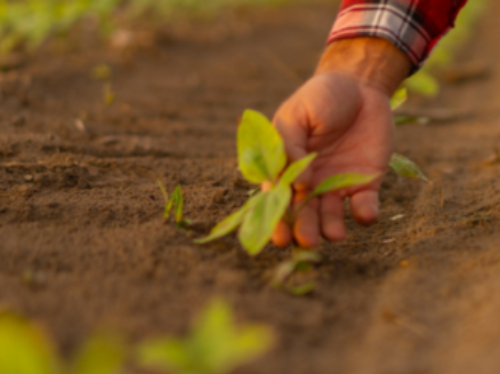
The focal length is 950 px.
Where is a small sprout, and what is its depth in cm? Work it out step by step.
Location: (273, 183)
Endpoints: (241, 246), (281, 135)
Span in pixels = sqrt((281 - 241)^2 + (246 - 135)^2) = 118 px
Real span: about 8.0 cm
Distance from the camera = focal length * real span / span in pixels = 950 * 8.0 / 118 = 64.4 cm
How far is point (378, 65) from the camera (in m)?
0.75
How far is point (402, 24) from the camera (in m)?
0.76
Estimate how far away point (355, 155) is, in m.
0.73
